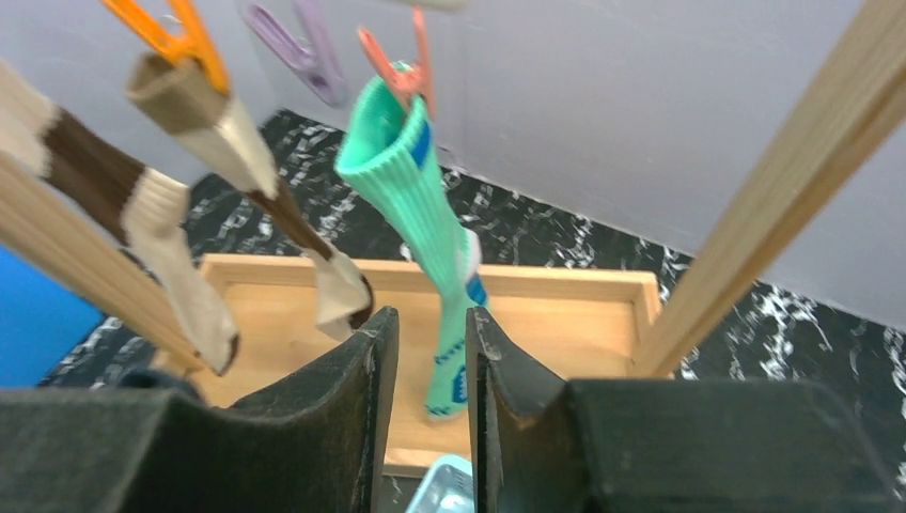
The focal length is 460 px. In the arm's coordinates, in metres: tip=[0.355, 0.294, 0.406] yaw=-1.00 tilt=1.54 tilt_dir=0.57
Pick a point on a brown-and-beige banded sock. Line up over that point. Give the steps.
Brown-and-beige banded sock: at (202, 117)
Where the gripper would land: below the image
Offset right in the image ≈ -0.106 m
Offset up in the image ≈ 0.107 m
Image right, in the arm's axes = (cos(yaw), sin(yaw)) = (cos(-1.00), sin(-1.00)) = (0.540, -0.841)
Image up, in the arm's axes = (-sin(yaw), cos(yaw)) = (0.841, 0.540)
Move = offset right × image right + offset up × image up = -0.106 × (0.540, -0.841) + 0.107 × (0.841, 0.540) = (0.033, 0.147) m
Target = tip + move = (0.355, 0.294) + (0.033, 0.147) = (0.388, 0.441) m
Length of the move = √(0.033² + 0.147²) = 0.151 m
Lined up already (within 0.02 m)? 0.151 ≥ 0.02, so no
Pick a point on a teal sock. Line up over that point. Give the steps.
Teal sock: at (388, 166)
Where the gripper would land: below the image
Offset right in the image ≈ -0.025 m
Offset up in the image ≈ 0.102 m
Image right, in the arm's axes = (cos(yaw), sin(yaw)) = (cos(-1.00), sin(-1.00)) = (0.540, -0.841)
Image up, in the arm's axes = (-sin(yaw), cos(yaw)) = (0.841, 0.540)
Move = offset right × image right + offset up × image up = -0.025 × (0.540, -0.841) + 0.102 × (0.841, 0.540) = (0.072, 0.076) m
Target = tip + move = (0.355, 0.294) + (0.072, 0.076) = (0.427, 0.370) m
Length of the move = √(0.072² + 0.076²) = 0.105 m
Lined up already (within 0.02 m)? 0.105 ≥ 0.02, so no
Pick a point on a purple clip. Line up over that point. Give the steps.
Purple clip: at (310, 59)
Where the gripper would land: below the image
Offset right in the image ≈ -0.059 m
Offset up in the image ≈ 0.140 m
Image right, in the arm's axes = (cos(yaw), sin(yaw)) = (cos(-1.00), sin(-1.00)) = (0.540, -0.841)
Image up, in the arm's axes = (-sin(yaw), cos(yaw)) = (0.841, 0.540)
Move = offset right × image right + offset up × image up = -0.059 × (0.540, -0.841) + 0.140 × (0.841, 0.540) = (0.086, 0.125) m
Target = tip + move = (0.355, 0.294) + (0.086, 0.125) = (0.441, 0.419) m
Length of the move = √(0.086² + 0.125²) = 0.152 m
Lined up already (within 0.02 m)? 0.152 ≥ 0.02, so no
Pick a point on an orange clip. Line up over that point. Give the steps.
Orange clip: at (193, 45)
Where the gripper would land: below the image
Offset right in the image ≈ -0.103 m
Offset up in the image ≈ 0.124 m
Image right, in the arm's axes = (cos(yaw), sin(yaw)) = (cos(-1.00), sin(-1.00)) = (0.540, -0.841)
Image up, in the arm's axes = (-sin(yaw), cos(yaw)) = (0.841, 0.540)
Move = offset right × image right + offset up × image up = -0.103 × (0.540, -0.841) + 0.124 × (0.841, 0.540) = (0.049, 0.154) m
Target = tip + move = (0.355, 0.294) + (0.049, 0.154) = (0.404, 0.448) m
Length of the move = √(0.049² + 0.154²) = 0.162 m
Lined up already (within 0.02 m)? 0.162 ≥ 0.02, so no
